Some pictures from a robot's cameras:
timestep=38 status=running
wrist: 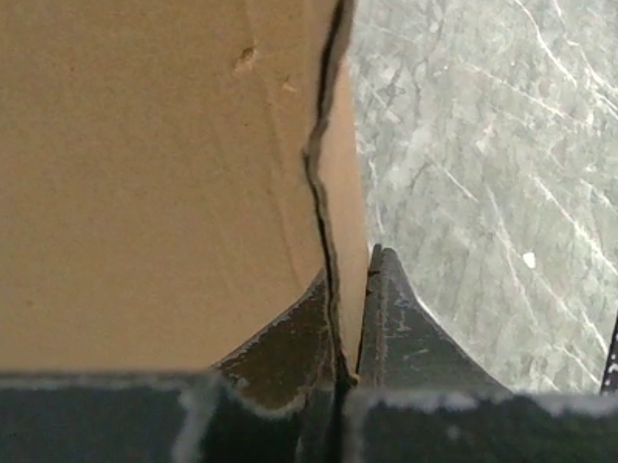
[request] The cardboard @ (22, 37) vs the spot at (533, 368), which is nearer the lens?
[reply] the cardboard @ (22, 37)
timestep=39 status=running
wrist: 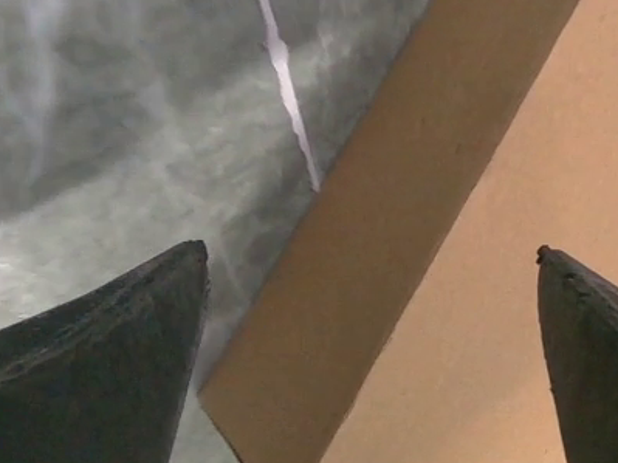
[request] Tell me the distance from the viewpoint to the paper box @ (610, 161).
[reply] ~8 inches
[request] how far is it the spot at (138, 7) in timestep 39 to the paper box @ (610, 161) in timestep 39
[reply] ~6 inches
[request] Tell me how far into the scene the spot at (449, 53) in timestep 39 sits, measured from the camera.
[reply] ~8 inches
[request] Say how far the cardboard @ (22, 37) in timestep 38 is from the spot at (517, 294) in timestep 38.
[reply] ~14 inches
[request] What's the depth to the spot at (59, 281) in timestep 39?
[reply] ~7 inches
